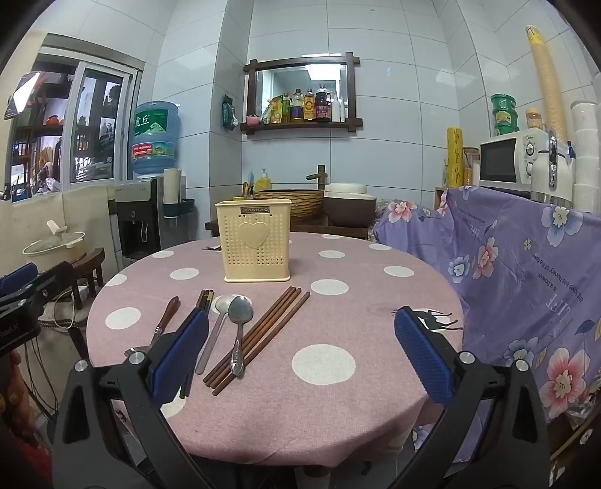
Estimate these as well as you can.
Question: In terms of distance from the camera, by what margin does the spot at pixel (289, 170) exceed the spot at pixel (107, 254)?
Answer: 0.512 m.

Question: The spot at pixel (261, 80) and the spot at pixel (273, 316): which is further from the camera?
Answer: The spot at pixel (261, 80).

Question: At what distance from the camera does the spot at pixel (218, 406) appear?
Answer: 0.167 m.

